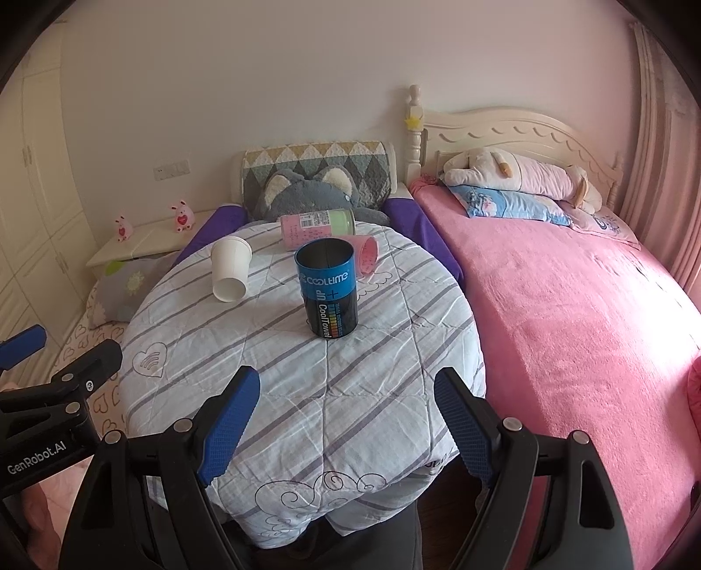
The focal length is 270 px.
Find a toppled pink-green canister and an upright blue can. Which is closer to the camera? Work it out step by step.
Toppled pink-green canister: at (317, 228), depth ≈ 47.1 cm
Upright blue can: at (328, 290), depth ≈ 28.5 cm
Depths: 28.5 < 47.1
Answer: upright blue can
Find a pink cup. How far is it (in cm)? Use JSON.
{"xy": [366, 257], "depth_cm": 42.6}
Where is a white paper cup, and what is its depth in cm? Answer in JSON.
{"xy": [230, 270], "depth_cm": 37.6}
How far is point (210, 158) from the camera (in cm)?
117.0
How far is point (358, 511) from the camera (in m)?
0.270
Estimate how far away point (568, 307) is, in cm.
56.6
